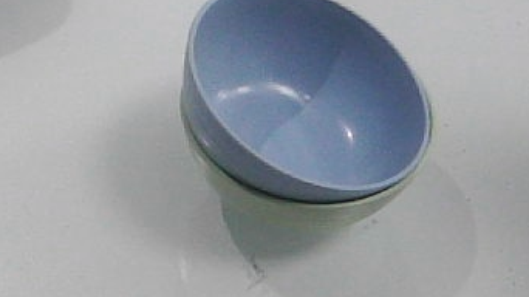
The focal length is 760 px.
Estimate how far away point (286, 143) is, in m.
0.430
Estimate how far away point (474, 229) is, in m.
0.424
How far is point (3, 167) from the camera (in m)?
0.439
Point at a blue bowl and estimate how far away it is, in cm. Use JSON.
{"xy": [302, 101], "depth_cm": 44.4}
